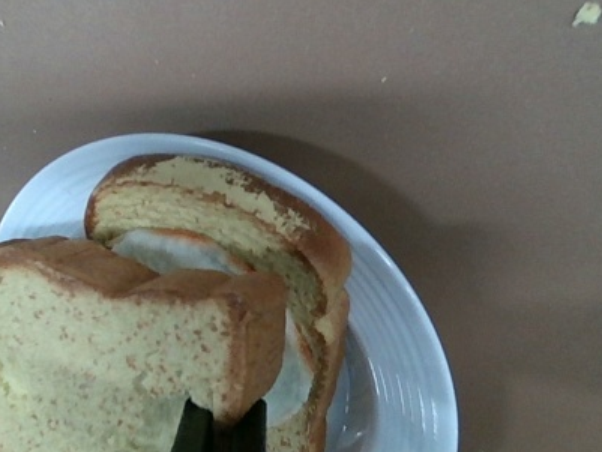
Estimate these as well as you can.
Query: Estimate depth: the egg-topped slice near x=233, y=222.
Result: Roughly 18.3 cm.
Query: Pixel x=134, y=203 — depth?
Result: The depth is 19.5 cm.
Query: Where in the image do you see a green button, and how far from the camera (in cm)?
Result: I can't answer that: there isn't a green button in the photo.
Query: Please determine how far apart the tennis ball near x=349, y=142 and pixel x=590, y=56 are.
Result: There isn't a tennis ball in this view.
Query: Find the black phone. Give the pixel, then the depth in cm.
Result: The camera can't see the black phone from here.
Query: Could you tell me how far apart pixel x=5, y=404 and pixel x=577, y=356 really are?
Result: Approximately 20.7 cm.
